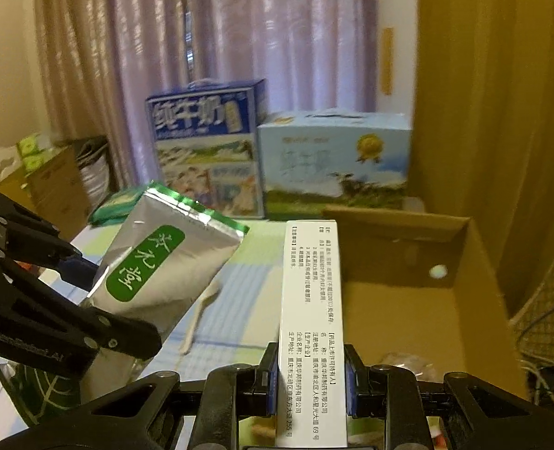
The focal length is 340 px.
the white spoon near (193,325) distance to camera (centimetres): 47.1
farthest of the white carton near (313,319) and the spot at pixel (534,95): spot at pixel (534,95)
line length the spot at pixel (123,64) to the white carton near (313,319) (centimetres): 177.9
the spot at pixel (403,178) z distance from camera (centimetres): 59.9
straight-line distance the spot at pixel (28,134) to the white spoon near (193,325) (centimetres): 190.3
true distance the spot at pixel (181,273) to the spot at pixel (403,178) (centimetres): 51.0
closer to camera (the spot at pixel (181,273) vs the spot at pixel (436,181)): spot at pixel (181,273)
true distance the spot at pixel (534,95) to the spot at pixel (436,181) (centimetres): 32.4
